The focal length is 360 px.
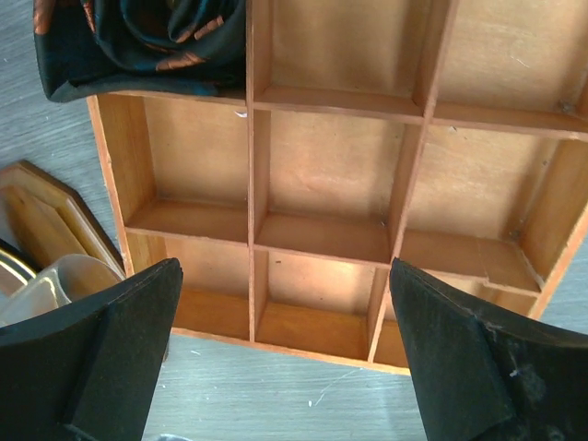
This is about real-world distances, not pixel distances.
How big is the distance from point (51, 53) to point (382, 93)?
16.2 centimetres

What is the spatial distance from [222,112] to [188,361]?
0.252 metres

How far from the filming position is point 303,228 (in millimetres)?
237

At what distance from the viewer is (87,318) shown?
0.274ft

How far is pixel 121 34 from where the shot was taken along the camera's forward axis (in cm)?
16.1

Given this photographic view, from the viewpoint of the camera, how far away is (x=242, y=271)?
28.6cm

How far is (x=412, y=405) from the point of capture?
335 millimetres

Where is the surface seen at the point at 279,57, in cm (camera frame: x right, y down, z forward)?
(-0.8, -9.3, 20.6)

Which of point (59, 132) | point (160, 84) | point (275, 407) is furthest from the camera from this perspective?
point (275, 407)

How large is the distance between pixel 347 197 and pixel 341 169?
2.0 centimetres

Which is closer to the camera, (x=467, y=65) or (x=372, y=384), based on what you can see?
(x=467, y=65)

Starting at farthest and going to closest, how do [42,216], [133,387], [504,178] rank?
[42,216]
[504,178]
[133,387]

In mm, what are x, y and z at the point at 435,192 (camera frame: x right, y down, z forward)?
(89, -18, 230)

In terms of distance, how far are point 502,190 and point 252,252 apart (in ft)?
0.517

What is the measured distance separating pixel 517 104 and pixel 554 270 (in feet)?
0.300

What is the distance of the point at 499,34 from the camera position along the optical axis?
18.3 cm

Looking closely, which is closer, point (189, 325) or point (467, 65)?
point (467, 65)

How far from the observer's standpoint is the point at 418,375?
0.386 ft

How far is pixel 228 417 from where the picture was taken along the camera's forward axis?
39.3cm

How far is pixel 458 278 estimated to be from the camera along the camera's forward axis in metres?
0.209

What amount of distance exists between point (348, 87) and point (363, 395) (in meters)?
0.276

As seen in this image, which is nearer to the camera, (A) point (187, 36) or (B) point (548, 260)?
(A) point (187, 36)

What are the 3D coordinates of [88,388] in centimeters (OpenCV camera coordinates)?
(-4.7, 3.9, 8.1)
